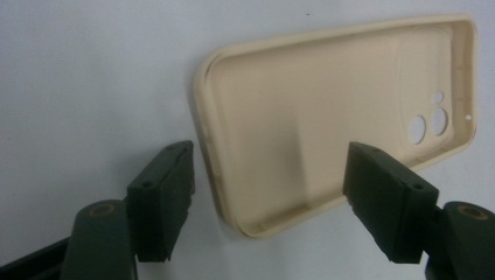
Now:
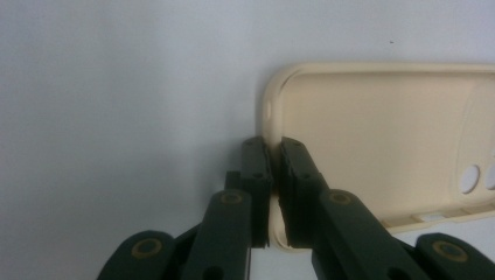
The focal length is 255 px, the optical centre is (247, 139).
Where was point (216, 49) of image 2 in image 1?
[131, 51]
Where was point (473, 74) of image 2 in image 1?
[394, 30]
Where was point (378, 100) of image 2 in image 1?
[310, 71]
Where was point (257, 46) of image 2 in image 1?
[173, 40]
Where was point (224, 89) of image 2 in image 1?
[150, 89]
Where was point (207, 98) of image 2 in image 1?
[134, 101]
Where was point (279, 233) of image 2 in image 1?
[243, 224]
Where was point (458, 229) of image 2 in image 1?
hidden
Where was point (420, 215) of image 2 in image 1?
hidden
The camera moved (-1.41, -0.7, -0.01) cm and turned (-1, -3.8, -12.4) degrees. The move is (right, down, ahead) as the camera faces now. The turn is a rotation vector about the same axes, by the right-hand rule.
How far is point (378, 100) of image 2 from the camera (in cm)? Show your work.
Match in image 1: (310, 71)
Lens distortion: small
Corrected for the turn = (310, 71) rotated by (1, 3.8, 12.4) degrees = (343, 82)
Disparity in x = 343 − 378 = -35 px
Pixels from centre = 343 − 247 = 96 px
Depth = (focal length × move right − pixels from centre × move ahead) ÷ disparity = (255 × (-1.41) − 96 × (-0.01)) ÷ (-35) = (-359.55 − (-0.96)) ÷ (-35) = -358.59 ÷ (-35) = 10.2 cm
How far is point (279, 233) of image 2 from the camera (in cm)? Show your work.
Match in image 1: (243, 224)
Lens distortion: small
Corrected for the turn = (243, 224) rotated by (1, 3.8, 12.4) degrees = (242, 218)
Disparity in x = 242 − 279 = -37 px
Pixels from centre = 242 − 247 = -5 px
Depth = (focal length × move right − pixels from centre × move ahead) ÷ disparity = (255 × (-1.41) − (-5) × (-0.01)) ÷ (-37) = (-359.55 − 0.05) ÷ (-37) = -359.6 ÷ (-37) = 9.7 cm
